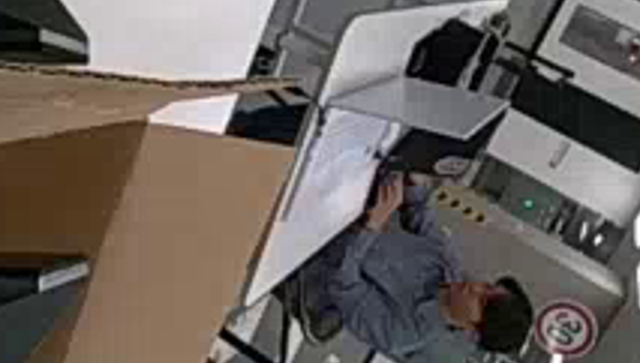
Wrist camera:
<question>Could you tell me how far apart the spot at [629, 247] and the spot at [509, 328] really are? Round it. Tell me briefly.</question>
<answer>The spot at [509, 328] lies at a distance from the spot at [629, 247] of about 8.0 meters.</answer>
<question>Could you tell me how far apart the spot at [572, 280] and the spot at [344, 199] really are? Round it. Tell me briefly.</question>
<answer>The spot at [344, 199] lies at a distance from the spot at [572, 280] of about 6.9 meters.</answer>
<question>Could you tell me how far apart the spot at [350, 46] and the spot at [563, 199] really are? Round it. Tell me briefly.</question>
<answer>The spot at [563, 199] lies at a distance from the spot at [350, 46] of about 9.1 meters.</answer>
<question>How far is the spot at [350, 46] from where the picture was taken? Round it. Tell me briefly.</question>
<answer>The distance between the lens and the spot at [350, 46] is 1.0 meters.</answer>
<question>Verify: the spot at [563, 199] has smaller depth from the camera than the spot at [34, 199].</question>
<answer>no</answer>
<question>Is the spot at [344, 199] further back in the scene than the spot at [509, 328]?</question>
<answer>no</answer>
